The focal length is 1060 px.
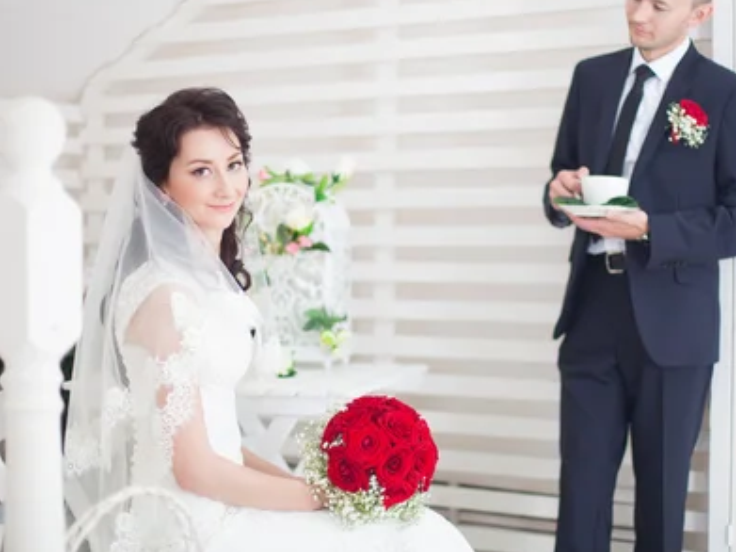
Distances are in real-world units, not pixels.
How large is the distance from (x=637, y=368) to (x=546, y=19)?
1345 millimetres

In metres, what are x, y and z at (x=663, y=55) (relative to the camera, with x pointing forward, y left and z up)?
(2.69, -0.77, 0.57)

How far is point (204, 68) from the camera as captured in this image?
3697 mm

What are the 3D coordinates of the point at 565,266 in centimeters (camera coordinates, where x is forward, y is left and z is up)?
(312, -59, 3)

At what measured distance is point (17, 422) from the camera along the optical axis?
1.39 meters

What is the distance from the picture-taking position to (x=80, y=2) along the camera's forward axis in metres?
3.36

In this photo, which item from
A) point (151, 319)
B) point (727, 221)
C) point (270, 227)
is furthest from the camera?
point (270, 227)

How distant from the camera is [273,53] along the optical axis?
359cm

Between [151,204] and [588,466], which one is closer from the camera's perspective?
[151,204]

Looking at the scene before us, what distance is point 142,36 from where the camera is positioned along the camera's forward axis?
3.84 meters

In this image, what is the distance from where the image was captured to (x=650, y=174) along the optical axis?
2.66 meters

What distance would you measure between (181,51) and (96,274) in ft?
6.38

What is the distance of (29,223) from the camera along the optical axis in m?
1.30

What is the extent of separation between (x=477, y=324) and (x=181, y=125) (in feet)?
5.19

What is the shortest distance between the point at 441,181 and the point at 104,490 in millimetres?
1832

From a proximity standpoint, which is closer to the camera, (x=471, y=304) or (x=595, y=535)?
(x=595, y=535)

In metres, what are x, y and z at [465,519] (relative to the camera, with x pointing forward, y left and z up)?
(3.47, -0.32, -0.80)

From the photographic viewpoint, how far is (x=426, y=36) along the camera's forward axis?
3602mm

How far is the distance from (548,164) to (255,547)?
5.39 ft

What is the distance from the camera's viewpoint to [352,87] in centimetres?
344

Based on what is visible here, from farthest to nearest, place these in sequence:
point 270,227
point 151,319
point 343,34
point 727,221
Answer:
1. point 343,34
2. point 270,227
3. point 727,221
4. point 151,319

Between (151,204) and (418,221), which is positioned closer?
(151,204)

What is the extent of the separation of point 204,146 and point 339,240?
2.88ft
